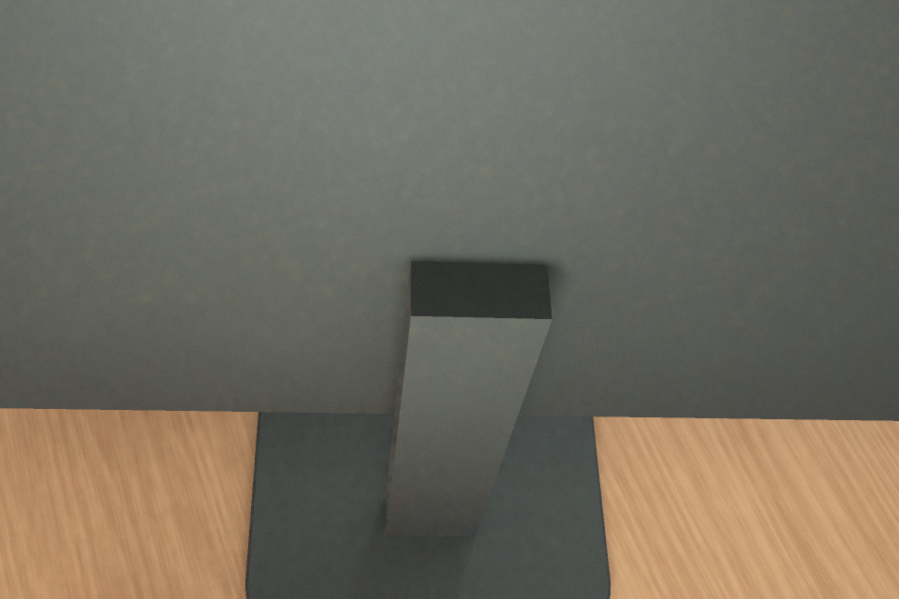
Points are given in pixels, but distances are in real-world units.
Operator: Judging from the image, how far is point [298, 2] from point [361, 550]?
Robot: approx. 40.3 cm
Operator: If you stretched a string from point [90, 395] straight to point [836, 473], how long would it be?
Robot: approx. 47.7 cm
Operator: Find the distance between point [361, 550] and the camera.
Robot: approx. 61.6 cm
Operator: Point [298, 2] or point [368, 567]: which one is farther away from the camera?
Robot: point [368, 567]
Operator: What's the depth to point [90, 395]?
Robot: approx. 50.4 cm
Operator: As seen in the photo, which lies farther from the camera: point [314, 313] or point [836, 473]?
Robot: point [836, 473]
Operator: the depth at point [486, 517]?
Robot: approx. 63.4 cm
